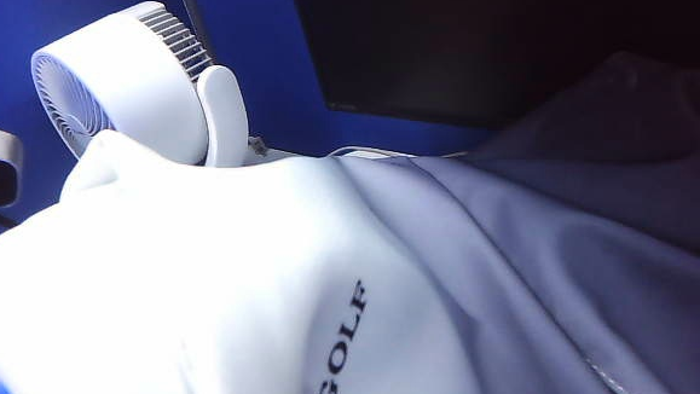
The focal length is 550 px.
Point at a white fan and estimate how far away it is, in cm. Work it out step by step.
Position in the image: (134, 74)
Edges: (33, 74), (238, 87)
Size in the image = √((238 − 33)² + (87 − 74)²) = 205 px
True size ≈ 23.9 cm
Depth = focal length × true size / size in the image = 550 × 23.9 / 205 = 64.1 cm
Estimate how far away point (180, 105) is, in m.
0.628
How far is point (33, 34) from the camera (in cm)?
71.0
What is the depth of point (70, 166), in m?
0.775
